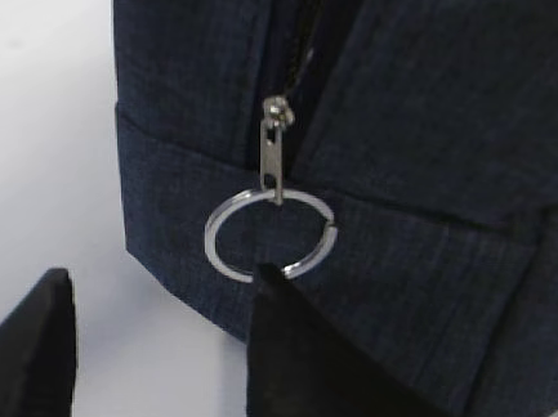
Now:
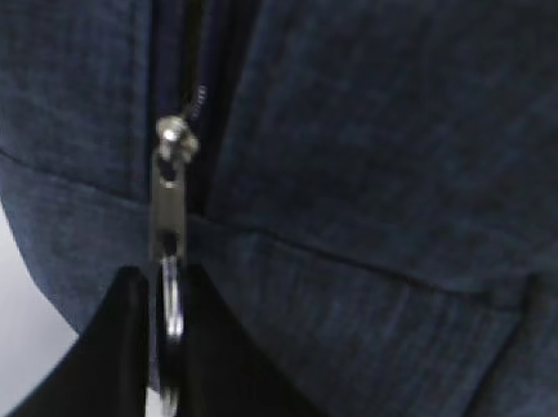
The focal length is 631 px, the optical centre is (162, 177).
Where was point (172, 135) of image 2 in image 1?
[275, 110]
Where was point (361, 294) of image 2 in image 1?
[412, 235]
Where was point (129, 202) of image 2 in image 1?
[232, 167]
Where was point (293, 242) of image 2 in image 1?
[360, 194]
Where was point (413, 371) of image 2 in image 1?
[452, 300]
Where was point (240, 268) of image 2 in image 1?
[317, 218]
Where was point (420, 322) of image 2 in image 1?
[458, 257]
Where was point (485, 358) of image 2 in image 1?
[508, 286]
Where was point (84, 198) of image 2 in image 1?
[196, 166]
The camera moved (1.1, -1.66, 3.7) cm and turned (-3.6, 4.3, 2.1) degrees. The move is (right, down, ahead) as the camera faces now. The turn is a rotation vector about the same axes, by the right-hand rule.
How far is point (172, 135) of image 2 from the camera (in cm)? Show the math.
Same point in image 1: (275, 110)
Lens distortion: small
Corrected for the turn = (275, 110) rotated by (3.6, -4.3, -2.1) degrees = (224, 67)
Parallax in y = 67 - 135 = -68 px
Pixels from centre = 67 - 177 = -110 px
Depth = (focal length * move down - pixels from centre * move ahead) / parallax = (631 * (-1.66) - (-110) * 3.7) / (-68) = (-1047.46 - (-407)) / (-68) = -640.46 / (-68) = 9.4 cm
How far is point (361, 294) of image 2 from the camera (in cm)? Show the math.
Same point in image 1: (412, 235)
Lens distortion: small
Corrected for the turn = (412, 235) rotated by (3.6, -4.3, -2.1) degrees = (359, 186)
Parallax in y = 186 - 294 = -108 px
Pixels from centre = 186 - 177 = 9 px
Depth = (focal length * move down - pixels from centre * move ahead) / parallax = (631 * (-1.66) - 9 * 3.7) / (-108) = (-1047.46 - 33.3) / (-108) = -1080.76 / (-108) = 10.0 cm
